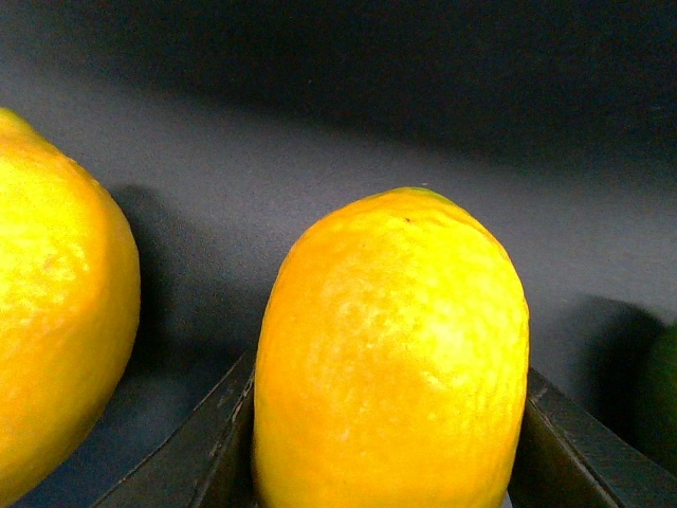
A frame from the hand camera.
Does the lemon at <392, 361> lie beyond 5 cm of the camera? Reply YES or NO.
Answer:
YES
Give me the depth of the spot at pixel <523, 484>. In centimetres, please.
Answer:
7.7 cm
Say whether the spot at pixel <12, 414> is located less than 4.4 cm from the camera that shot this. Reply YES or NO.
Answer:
NO
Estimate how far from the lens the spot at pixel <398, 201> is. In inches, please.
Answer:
2.9 in
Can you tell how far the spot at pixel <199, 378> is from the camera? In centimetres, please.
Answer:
12.2 cm
